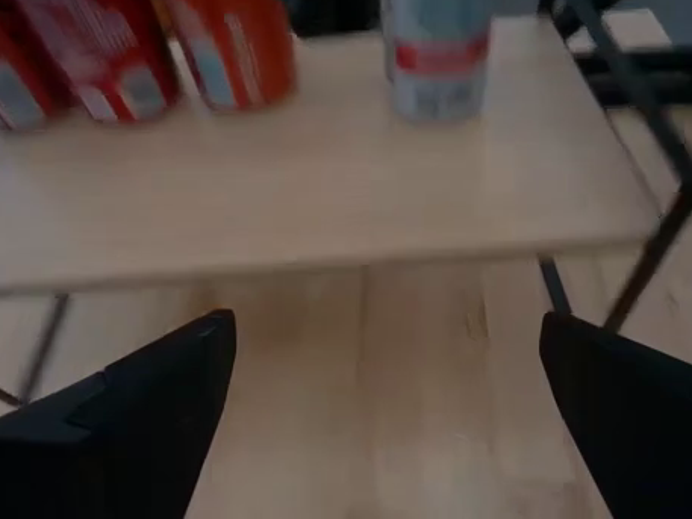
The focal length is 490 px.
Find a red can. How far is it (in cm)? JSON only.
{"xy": [229, 12], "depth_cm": 25.2}
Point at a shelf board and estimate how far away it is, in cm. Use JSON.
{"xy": [306, 185], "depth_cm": 26.1}
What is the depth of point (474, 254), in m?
0.228
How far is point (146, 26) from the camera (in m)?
0.272
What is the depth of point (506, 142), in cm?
26.5
